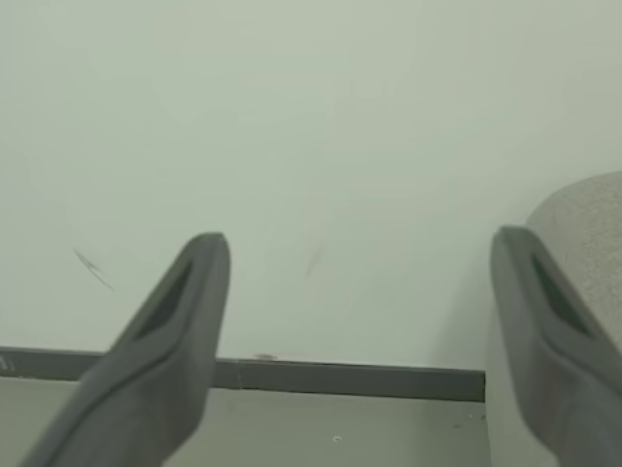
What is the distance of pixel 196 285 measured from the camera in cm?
9.5

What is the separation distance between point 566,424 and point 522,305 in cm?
1.6

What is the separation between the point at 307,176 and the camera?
0.65 metres

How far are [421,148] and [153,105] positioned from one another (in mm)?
256

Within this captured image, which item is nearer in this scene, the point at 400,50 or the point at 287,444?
the point at 400,50

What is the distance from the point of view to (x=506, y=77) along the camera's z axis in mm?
560

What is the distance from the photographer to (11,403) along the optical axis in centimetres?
83.3

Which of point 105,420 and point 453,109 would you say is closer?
point 105,420

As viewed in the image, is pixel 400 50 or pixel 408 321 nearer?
pixel 400 50

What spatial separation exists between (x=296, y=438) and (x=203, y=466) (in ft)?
0.35

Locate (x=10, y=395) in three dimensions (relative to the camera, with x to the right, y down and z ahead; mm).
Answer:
(-376, 202, 845)

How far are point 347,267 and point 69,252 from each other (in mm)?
314

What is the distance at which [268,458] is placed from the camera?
73.2 centimetres

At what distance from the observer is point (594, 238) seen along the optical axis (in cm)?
43.6

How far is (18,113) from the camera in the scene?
66.7 cm

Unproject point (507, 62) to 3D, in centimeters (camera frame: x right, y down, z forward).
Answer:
(16.5, -14.4, 55.3)

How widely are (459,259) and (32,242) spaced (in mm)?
470

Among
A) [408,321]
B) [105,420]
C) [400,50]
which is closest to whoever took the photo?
[105,420]

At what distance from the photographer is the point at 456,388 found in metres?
0.77

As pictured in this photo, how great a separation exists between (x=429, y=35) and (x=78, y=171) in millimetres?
379

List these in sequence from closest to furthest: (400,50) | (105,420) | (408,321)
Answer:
(105,420)
(400,50)
(408,321)

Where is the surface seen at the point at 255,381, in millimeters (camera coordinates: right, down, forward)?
(-66, 178, 812)

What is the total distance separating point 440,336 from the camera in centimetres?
73.0
